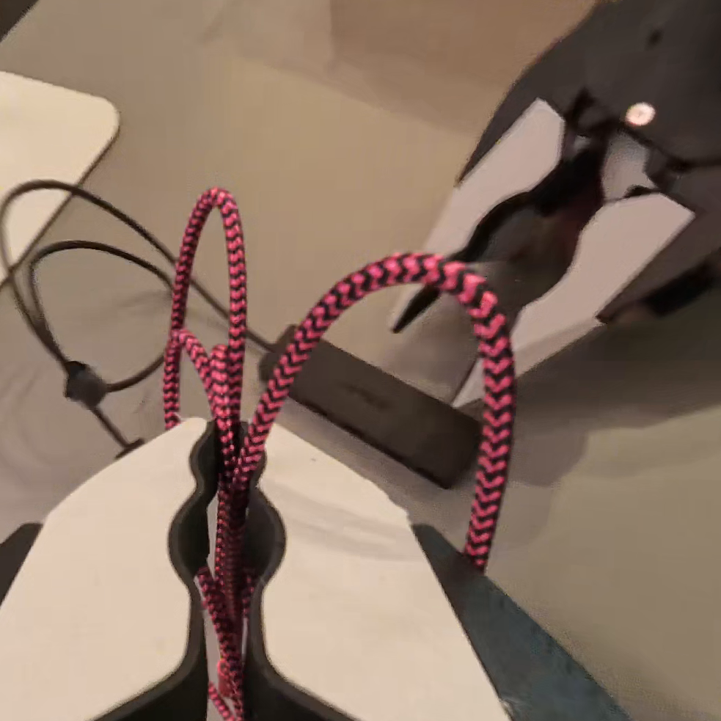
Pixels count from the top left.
Could you estimate how far the spot at (x=64, y=245) is from the camera? Around 29.7 cm.
Work out how far the spot at (x=337, y=432) is from the camera's viewpoint. 28.4 cm or so.
For this image, determine the depth of the spot at (x=55, y=97). Around 41.4 cm.
Tell me how far it is between the spot at (x=463, y=596) and the spot at (x=55, y=97). Around 45.5 cm, point to point.
What is the direct line distance between the spot at (x=634, y=166) and the spot at (x=670, y=561)? Looks like 14.9 cm.
am i right that the spot at (x=670, y=561) is further from camera than the spot at (x=463, y=596)
True or false? True.
Work out how far the spot at (x=539, y=715) is from the camera's viewpoint. 6.6 cm or so.
